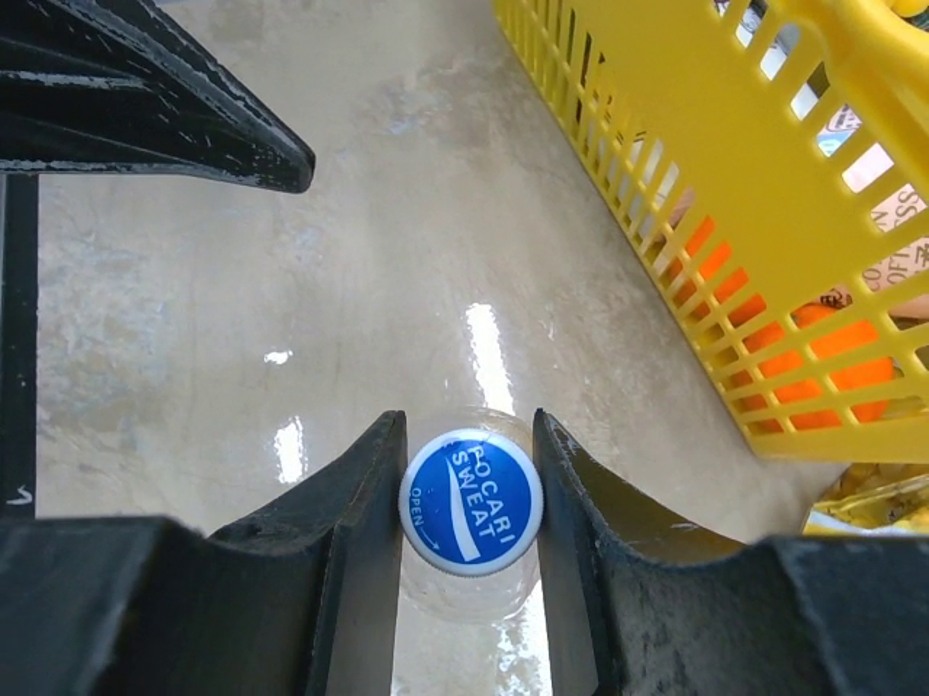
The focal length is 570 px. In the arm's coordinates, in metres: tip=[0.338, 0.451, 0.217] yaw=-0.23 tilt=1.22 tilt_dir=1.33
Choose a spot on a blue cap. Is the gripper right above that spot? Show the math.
Blue cap: pixel (472, 486)
Going straight down, the gripper lands at: (460, 501)
Offset right in the picture ≈ -0.001 m
Offset up in the picture ≈ -0.020 m (measured in the arm's xy plane; from this camera angle, the point appears above the landing spot)
Picture right, in the arm's axes = (cos(yaw), sin(yaw)) = (cos(-0.23), sin(-0.23)) = (0.974, -0.228)
Picture up, in the arm's axes = (-sin(yaw), cos(yaw)) = (0.228, 0.974)
Move = offset right * picture right + offset up * picture up = -0.001 * (0.974, -0.228) + (-0.020) * (0.228, 0.974) = (-0.006, -0.019) m
Target = tip + move = (0.338, 0.451) + (-0.006, -0.019) = (0.332, 0.432) m
Distance to move = sqrt((-0.006)^2 + (-0.019)^2) = 0.01992 m
Lined up (within 0.02 m)? 0.01992 < 0.02, so yes
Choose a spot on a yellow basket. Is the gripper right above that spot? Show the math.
Yellow basket: pixel (669, 109)
Going straight down, the gripper lands at: (460, 501)
Offset right in the picture ≈ 0.092 m
Offset up in the picture ≈ 0.161 m
Picture right, in the arm's axes = (cos(yaw), sin(yaw)) = (cos(-0.23), sin(-0.23)) = (0.974, -0.228)
Picture up, in the arm's axes = (-sin(yaw), cos(yaw)) = (0.228, 0.974)
Move = offset right * picture right + offset up * picture up = 0.092 * (0.974, -0.228) + 0.161 * (0.228, 0.974) = (0.126, 0.136) m
Target = tip + move = (0.338, 0.451) + (0.126, 0.136) = (0.464, 0.587) m
Distance to move = sqrt(0.126^2 + 0.136^2) = 0.185 m
Lined up (within 0.02 m)? 0.185 >= 0.02, so no
